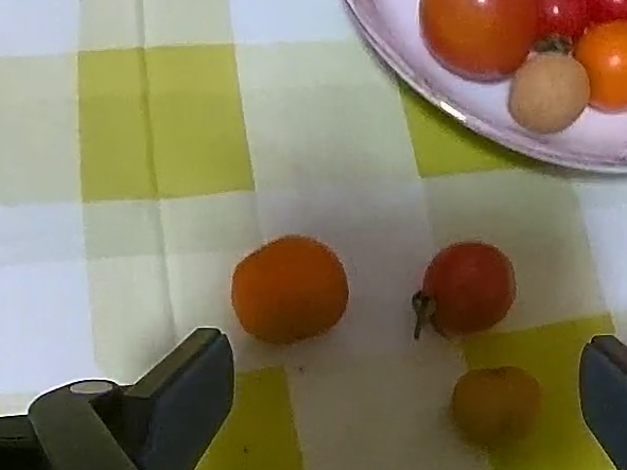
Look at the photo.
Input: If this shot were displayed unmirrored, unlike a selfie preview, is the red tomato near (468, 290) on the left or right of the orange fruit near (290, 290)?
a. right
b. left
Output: a. right
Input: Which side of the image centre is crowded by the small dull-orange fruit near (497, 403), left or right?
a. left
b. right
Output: b. right
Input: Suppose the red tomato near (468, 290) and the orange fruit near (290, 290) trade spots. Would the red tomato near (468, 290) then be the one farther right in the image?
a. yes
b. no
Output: b. no
